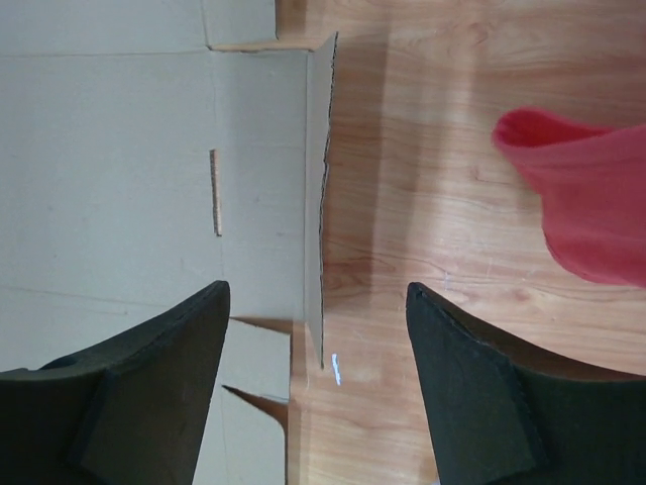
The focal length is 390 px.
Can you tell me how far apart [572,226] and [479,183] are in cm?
5.7

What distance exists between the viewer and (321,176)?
0.252 meters

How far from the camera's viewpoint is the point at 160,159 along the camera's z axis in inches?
10.71

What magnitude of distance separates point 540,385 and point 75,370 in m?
0.078

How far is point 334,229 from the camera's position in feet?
0.853

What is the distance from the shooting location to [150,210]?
284mm

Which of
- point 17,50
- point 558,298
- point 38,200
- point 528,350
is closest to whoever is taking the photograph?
point 528,350

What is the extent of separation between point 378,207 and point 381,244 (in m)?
0.024

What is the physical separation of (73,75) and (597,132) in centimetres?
33.2

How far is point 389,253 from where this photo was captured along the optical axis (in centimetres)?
25.7

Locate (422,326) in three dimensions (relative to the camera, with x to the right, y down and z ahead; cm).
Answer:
(3.4, 2.9, 12.9)

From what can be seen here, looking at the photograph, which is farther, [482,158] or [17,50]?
[17,50]

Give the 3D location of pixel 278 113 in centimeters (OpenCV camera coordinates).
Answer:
(-2.7, -8.0, 24.7)

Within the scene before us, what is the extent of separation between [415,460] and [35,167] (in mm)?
364

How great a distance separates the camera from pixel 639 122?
20.9 cm

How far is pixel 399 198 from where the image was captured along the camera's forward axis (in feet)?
0.806

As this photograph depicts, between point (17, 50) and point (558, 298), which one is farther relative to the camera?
point (17, 50)

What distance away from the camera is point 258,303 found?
286 mm

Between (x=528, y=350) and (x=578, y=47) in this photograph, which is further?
(x=578, y=47)

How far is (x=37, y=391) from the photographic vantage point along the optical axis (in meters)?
0.055

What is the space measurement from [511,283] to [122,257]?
0.911 ft

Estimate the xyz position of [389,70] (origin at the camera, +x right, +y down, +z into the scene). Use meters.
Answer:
(0.040, -0.099, 0.228)

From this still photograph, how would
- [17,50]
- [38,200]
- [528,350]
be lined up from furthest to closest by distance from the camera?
1. [38,200]
2. [17,50]
3. [528,350]
